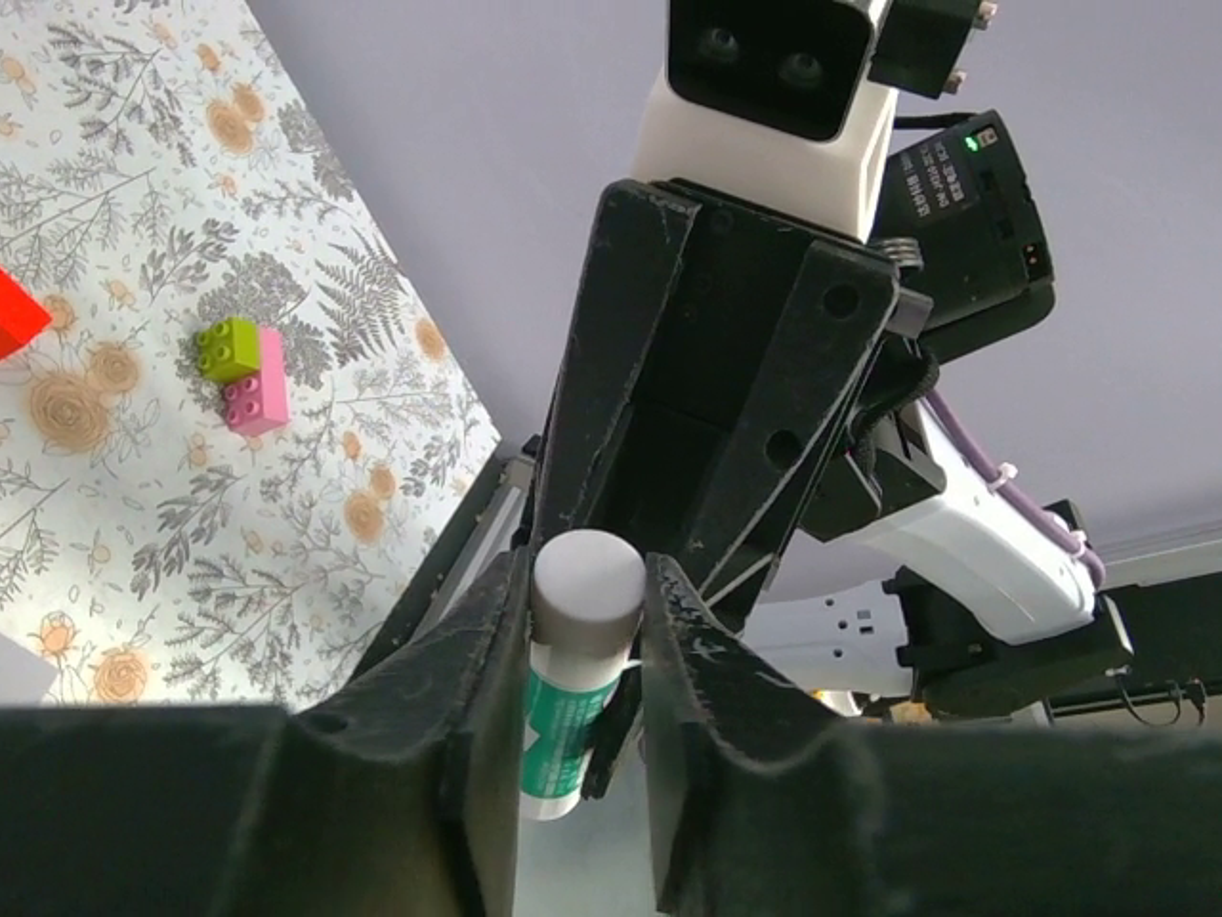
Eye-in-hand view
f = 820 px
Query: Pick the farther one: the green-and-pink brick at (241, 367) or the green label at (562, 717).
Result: The green-and-pink brick.
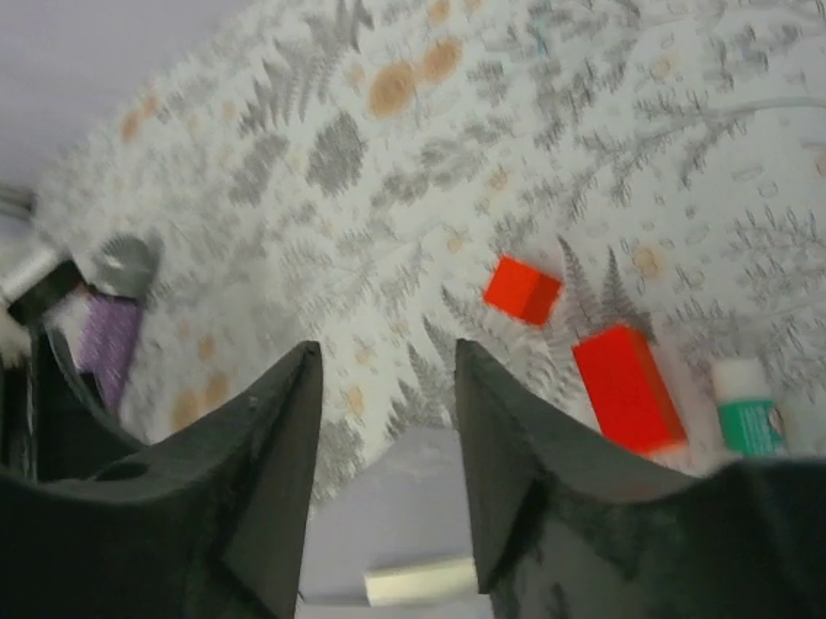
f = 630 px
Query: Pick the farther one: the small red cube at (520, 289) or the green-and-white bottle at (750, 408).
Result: The small red cube.
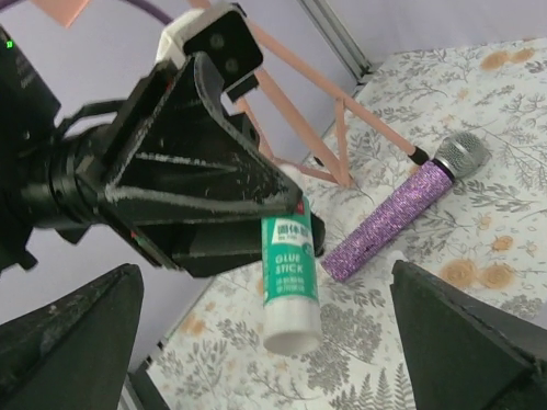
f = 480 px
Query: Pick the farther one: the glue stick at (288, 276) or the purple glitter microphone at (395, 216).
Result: The purple glitter microphone.
